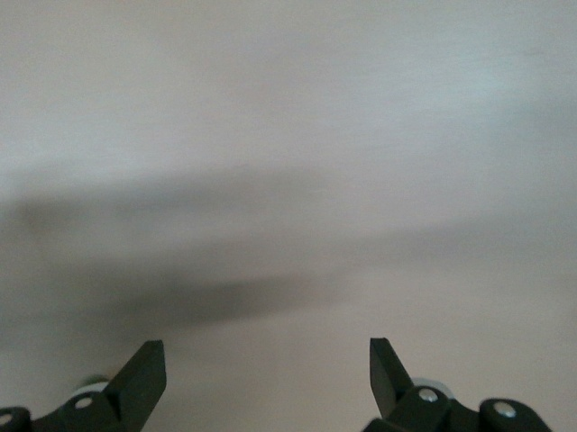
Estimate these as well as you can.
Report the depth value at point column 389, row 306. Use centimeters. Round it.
29

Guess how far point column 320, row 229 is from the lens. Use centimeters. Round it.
27

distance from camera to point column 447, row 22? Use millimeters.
239

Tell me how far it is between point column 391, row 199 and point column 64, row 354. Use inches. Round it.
12

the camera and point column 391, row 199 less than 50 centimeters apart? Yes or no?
yes

